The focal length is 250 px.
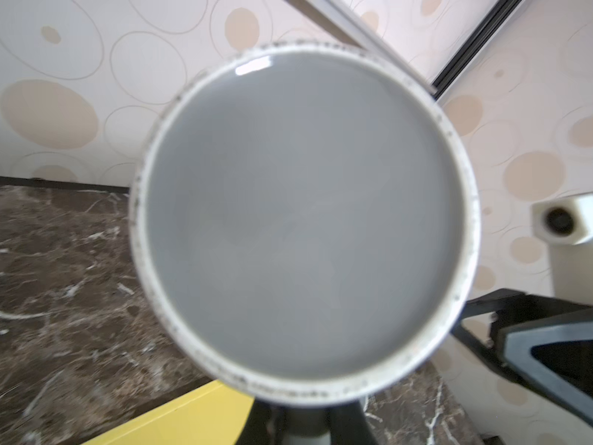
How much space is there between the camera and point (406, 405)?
0.51 meters

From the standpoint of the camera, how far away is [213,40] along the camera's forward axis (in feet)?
1.33

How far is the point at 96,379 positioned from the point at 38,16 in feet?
1.37

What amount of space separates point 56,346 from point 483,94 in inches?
36.68

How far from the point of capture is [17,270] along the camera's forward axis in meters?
0.33

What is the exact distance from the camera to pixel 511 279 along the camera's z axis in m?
0.58

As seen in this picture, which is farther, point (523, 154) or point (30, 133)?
point (523, 154)

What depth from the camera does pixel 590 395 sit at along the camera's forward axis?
5.58 inches

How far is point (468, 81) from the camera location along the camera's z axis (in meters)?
0.64

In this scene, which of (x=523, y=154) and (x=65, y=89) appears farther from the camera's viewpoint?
(x=523, y=154)

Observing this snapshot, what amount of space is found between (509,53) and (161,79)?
765 mm

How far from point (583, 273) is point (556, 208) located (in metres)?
0.05

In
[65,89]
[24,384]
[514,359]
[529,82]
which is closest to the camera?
[514,359]

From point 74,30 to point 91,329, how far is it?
0.36 m

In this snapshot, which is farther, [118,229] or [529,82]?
[529,82]

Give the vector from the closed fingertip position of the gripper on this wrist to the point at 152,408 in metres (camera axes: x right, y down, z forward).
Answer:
(-0.179, 0.164, 0.217)

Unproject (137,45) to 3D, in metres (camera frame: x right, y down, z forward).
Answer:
(-0.233, -0.243, 0.372)

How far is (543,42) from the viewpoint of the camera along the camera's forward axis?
53.3 centimetres

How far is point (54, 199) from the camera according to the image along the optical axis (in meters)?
0.41

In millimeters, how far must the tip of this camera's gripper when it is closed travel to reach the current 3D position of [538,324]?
151

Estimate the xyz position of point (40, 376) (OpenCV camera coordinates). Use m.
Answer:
(-0.282, 0.159, 0.282)

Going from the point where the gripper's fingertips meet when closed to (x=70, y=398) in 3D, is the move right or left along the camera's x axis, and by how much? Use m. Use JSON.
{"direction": "left", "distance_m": 0.253}

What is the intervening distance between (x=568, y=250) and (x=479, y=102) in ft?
1.96

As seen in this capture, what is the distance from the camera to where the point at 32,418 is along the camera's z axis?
0.26m

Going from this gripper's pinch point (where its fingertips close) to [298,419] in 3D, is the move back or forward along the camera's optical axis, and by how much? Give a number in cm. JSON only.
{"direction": "back", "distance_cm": 3.2}

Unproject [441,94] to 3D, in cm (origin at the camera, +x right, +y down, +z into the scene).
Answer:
(40.5, -33.3, 68.0)

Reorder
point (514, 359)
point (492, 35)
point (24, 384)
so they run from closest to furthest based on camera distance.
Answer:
point (514, 359) → point (24, 384) → point (492, 35)
